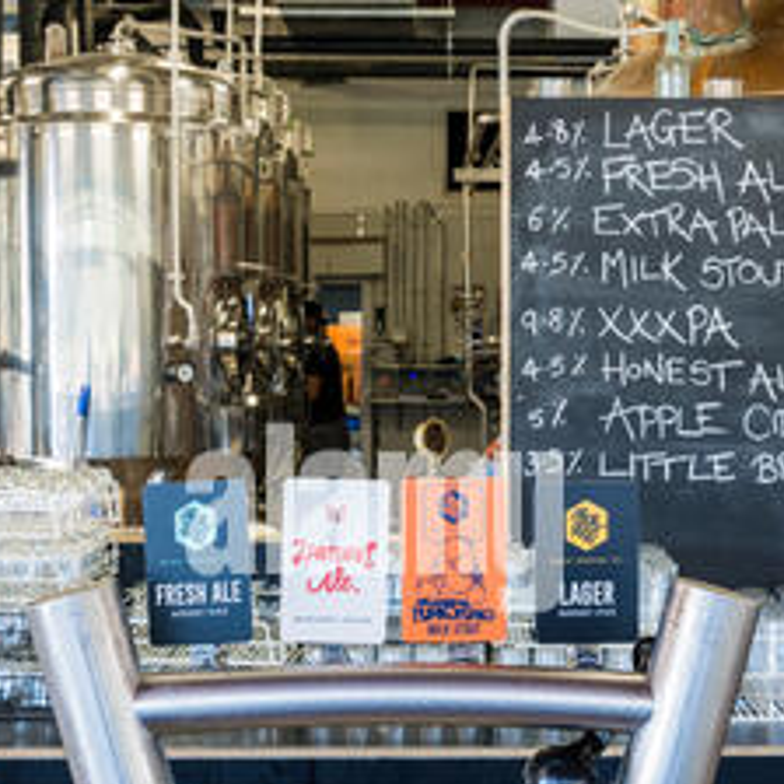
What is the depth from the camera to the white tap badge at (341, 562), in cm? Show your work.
Edge pixels: (337, 478), (335, 644)
True size parallel to the image plane: about 25.9 cm
Size in the image = sqrt((337 - 335)^2 + (644 - 478)^2) = 166 px
Focal length: about 1810 px
Depth = focal length * true size / size in the image = 1810 * 25.9 / 166 = 282.4 cm
